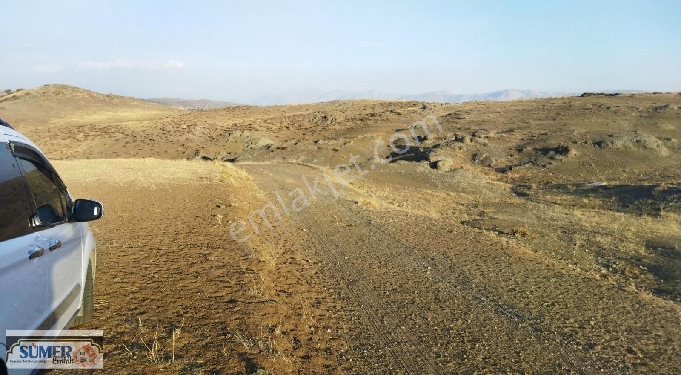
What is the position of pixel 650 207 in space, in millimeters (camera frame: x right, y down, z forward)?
(13577, 886, 17438)

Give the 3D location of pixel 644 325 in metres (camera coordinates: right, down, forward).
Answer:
(4.59, 2.08, 6.01)

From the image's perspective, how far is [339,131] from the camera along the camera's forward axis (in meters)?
46.0

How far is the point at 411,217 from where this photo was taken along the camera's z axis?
1270 cm

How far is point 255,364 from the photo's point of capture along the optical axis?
3781mm

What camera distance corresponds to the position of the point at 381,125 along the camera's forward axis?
44.5 meters

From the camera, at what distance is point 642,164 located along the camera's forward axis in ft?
86.3

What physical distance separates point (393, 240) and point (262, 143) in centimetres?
3051

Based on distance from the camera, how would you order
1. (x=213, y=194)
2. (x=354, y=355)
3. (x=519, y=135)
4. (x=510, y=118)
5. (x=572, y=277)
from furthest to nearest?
1. (x=510, y=118)
2. (x=519, y=135)
3. (x=213, y=194)
4. (x=572, y=277)
5. (x=354, y=355)

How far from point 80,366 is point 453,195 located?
19.2 m

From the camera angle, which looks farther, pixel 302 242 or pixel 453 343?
pixel 302 242

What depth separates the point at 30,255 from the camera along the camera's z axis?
2.62 metres

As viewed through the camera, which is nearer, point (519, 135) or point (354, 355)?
point (354, 355)

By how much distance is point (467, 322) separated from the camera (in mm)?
5625

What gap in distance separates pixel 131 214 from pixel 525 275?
9.13 meters

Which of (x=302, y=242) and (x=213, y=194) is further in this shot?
(x=213, y=194)

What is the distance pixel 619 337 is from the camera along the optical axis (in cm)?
549

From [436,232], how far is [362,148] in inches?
925

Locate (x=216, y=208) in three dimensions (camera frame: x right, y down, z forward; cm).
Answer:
(-339, 56, 1086)

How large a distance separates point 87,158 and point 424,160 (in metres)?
31.1

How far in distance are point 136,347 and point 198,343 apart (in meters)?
0.56

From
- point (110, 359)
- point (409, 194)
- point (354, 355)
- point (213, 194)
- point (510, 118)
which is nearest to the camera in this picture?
point (110, 359)

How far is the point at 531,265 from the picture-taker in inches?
336
